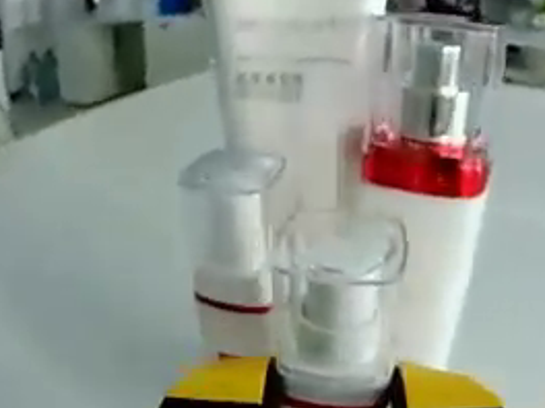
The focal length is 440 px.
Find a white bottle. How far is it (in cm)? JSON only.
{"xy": [438, 64], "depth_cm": 11.6}
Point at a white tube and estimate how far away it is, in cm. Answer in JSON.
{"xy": [296, 3], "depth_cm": 12.6}
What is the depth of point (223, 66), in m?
0.13
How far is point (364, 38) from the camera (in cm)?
12.7
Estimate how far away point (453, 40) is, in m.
0.11
